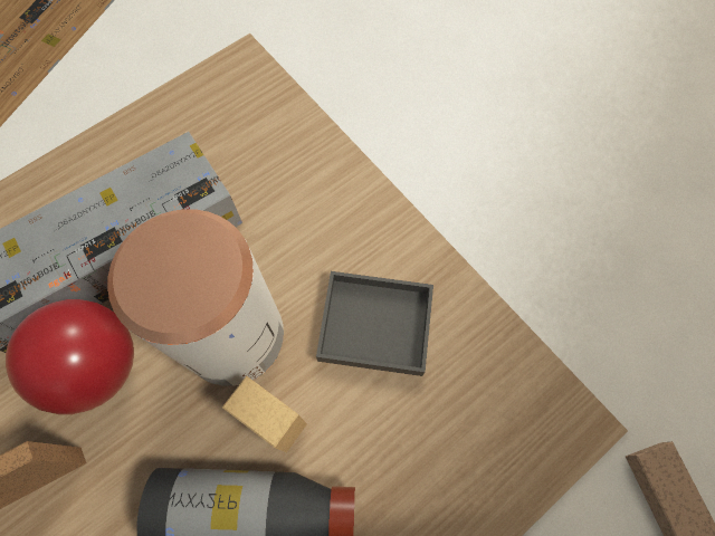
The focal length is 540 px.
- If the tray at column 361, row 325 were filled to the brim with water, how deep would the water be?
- about 1.2 centimeters
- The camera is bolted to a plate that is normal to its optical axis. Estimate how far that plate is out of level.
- about 21 degrees
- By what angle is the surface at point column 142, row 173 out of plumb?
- about 90 degrees
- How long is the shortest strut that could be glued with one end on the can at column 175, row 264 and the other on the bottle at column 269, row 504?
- about 4.9 centimeters
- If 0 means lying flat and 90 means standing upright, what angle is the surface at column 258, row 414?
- about 0 degrees
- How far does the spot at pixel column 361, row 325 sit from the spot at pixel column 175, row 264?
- about 14.7 centimeters
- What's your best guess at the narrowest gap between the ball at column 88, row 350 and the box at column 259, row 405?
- about 6.7 centimeters
